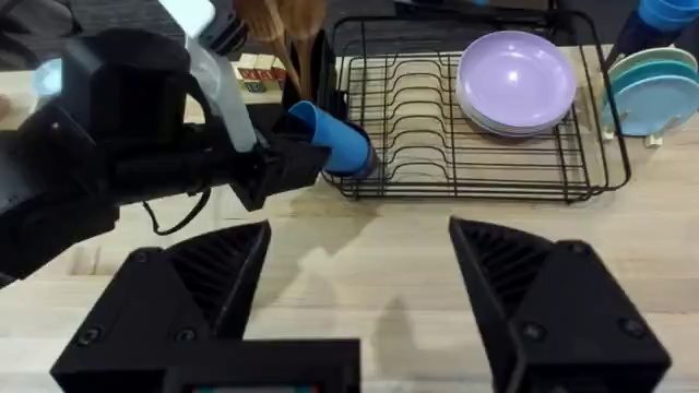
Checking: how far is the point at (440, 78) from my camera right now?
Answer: 27.4 in
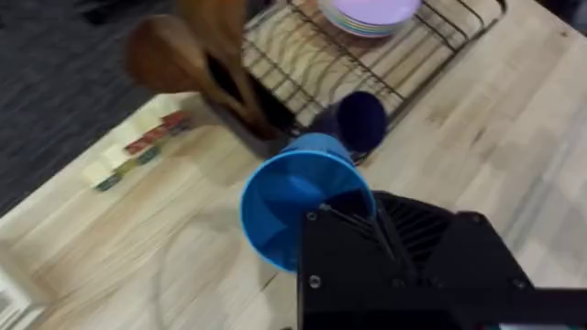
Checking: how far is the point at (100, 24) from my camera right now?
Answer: 58.8 in
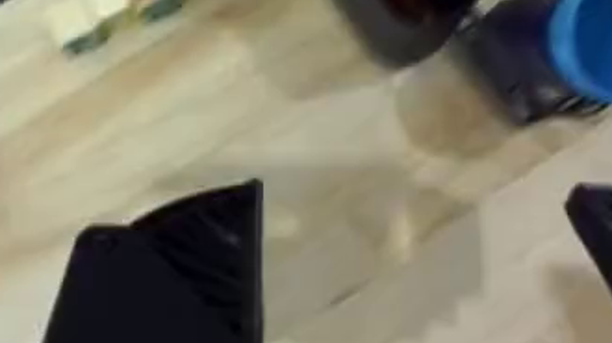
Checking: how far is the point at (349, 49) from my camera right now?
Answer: 19.7 in
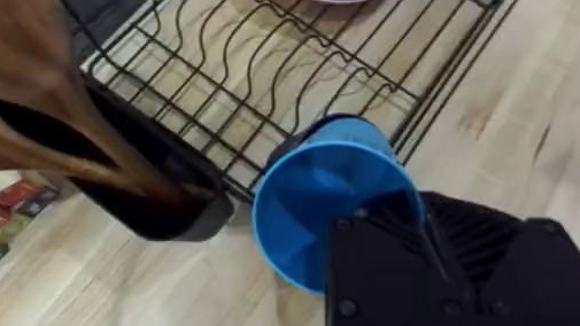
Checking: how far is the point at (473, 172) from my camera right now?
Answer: 15.9 in
